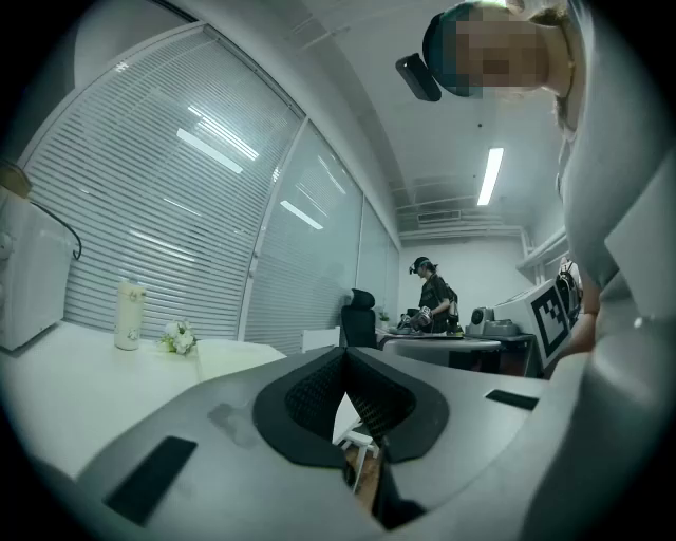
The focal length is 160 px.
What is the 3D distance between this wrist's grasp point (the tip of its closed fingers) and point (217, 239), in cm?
70.7

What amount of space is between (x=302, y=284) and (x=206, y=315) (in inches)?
22.21

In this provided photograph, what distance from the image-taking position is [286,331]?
2.825ft

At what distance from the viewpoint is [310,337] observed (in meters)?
0.795

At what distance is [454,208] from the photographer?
2.925 meters

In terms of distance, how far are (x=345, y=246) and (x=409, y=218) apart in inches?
108.34

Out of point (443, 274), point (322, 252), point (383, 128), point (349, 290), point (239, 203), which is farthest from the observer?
point (443, 274)

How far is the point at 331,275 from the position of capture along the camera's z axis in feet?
4.108

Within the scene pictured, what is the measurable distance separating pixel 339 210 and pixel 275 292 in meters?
0.925

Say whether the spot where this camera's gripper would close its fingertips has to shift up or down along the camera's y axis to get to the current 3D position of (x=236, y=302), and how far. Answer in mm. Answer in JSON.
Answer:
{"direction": "down", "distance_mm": 89}

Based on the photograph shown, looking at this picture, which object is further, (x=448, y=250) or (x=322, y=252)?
(x=448, y=250)

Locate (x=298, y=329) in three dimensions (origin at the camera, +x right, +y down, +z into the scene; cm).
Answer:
(-26.5, 36.4, 93.8)

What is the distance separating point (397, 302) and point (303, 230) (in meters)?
2.863

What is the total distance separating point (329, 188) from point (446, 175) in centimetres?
240.0

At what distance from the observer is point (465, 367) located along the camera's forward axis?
8.8 cm

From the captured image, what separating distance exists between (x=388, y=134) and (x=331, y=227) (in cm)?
182.5

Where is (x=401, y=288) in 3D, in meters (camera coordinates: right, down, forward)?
(1.347, 0.412, 3.404)

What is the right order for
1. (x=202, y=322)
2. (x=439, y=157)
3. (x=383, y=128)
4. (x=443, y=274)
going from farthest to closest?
(x=443, y=274) → (x=439, y=157) → (x=383, y=128) → (x=202, y=322)

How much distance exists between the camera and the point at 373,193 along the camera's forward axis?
207.9cm

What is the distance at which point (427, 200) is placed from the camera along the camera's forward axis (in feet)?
9.686

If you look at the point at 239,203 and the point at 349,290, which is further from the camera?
the point at 349,290

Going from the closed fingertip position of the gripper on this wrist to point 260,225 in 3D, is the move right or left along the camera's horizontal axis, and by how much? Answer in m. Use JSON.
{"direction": "left", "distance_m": 0.410}

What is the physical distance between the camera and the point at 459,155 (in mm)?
1816

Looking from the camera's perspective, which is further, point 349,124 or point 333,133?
point 349,124

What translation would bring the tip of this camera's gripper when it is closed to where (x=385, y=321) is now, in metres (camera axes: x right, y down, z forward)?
(0.579, 0.635, 1.936)

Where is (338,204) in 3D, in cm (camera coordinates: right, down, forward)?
(-2.3, -58.8, 135.8)

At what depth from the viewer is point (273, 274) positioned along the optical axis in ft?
2.623
